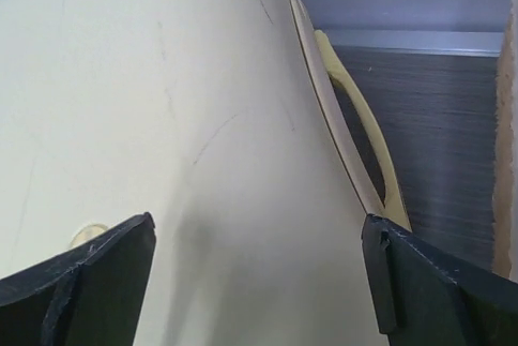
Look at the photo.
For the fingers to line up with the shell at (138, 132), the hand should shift 0.058 meters to the left.
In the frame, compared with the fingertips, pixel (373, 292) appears lower.
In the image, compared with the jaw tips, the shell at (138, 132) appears higher.
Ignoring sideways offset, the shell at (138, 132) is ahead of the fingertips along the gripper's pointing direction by 0.060 meters.
